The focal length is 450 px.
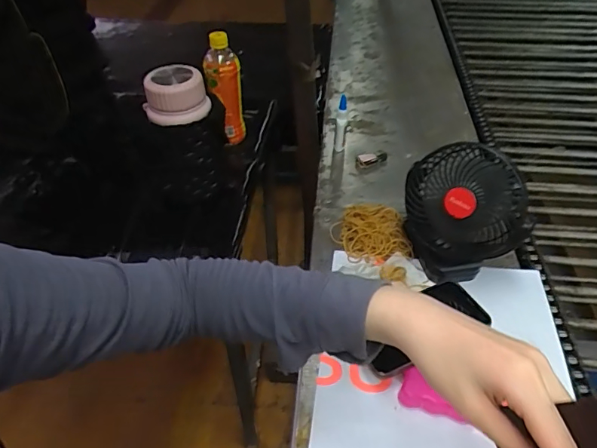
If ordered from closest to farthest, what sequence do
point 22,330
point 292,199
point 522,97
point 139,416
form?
point 22,330 < point 522,97 < point 139,416 < point 292,199

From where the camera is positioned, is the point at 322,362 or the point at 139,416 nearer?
the point at 322,362

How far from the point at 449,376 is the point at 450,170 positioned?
1.182 ft

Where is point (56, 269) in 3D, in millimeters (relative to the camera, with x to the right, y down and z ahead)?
(-164, 31, 307)

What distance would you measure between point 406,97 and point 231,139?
389 millimetres

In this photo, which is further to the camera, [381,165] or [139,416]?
[139,416]

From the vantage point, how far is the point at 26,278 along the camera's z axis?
0.28 metres

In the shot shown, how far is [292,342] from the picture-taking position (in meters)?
0.37

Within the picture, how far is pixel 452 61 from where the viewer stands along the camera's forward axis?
1.03 m

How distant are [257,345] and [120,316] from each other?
0.81 metres

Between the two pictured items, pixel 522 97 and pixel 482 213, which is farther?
pixel 522 97

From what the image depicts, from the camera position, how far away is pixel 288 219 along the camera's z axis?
1.72 metres

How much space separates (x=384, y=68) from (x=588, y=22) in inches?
27.67

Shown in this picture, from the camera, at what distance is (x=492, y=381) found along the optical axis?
26.7 centimetres

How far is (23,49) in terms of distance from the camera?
0.83 meters

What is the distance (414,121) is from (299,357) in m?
0.67

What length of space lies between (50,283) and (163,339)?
0.11 m

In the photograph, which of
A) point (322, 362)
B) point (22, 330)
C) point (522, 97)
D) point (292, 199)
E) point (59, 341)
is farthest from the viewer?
point (292, 199)

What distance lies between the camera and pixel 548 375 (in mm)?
271

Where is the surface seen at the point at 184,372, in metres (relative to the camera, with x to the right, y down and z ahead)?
(-0.316, 0.413, 1.256)

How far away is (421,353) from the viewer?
12.14 inches

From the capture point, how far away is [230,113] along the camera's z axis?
0.84 m

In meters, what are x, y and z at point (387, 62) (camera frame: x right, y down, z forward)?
(0.210, -0.379, 1.063)
